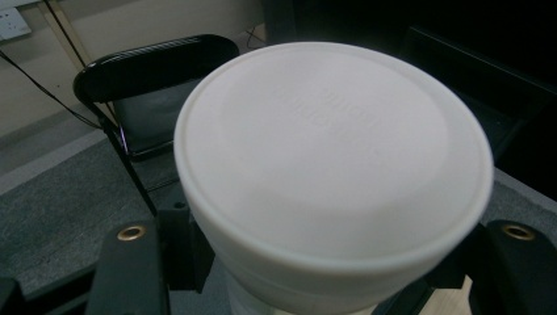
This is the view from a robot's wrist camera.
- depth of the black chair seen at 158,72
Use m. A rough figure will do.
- 0.7 metres or so.
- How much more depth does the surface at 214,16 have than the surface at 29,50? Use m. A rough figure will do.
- 0.4 metres farther.
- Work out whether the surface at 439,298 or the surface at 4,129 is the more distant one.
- the surface at 4,129
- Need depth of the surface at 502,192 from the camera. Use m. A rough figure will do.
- Estimated at 1.4 metres.
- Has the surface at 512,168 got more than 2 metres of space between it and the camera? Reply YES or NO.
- NO
